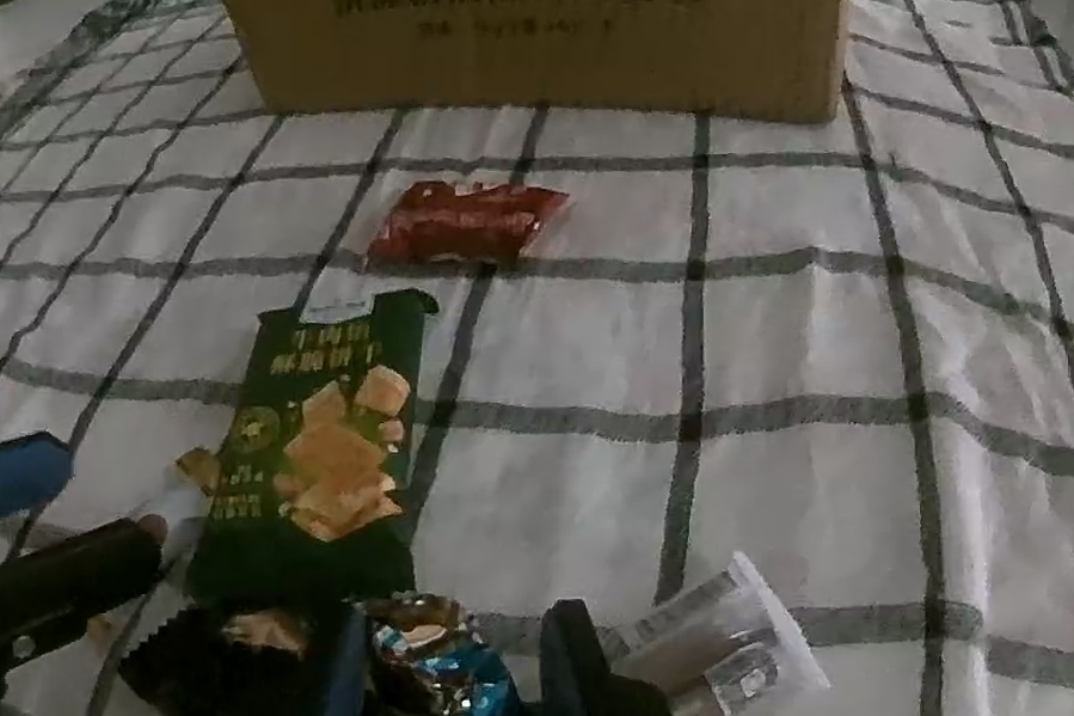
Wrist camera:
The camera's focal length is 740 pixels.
<question>What's the grasp width for the red snack packet seen at (490, 222)?</question>
<answer>0.8 inches</answer>
<question>Which sits in front relative to the camera, the red snack packet seen at (490, 222) or the green packet seen at (311, 465)?
[A] the green packet
[B] the red snack packet</question>
<answer>A</answer>
<question>How far is the red snack packet seen at (490, 222) located from the green packet seen at (311, 465)?
[A] 5.9 inches
[B] 3.3 inches</question>
<answer>B</answer>
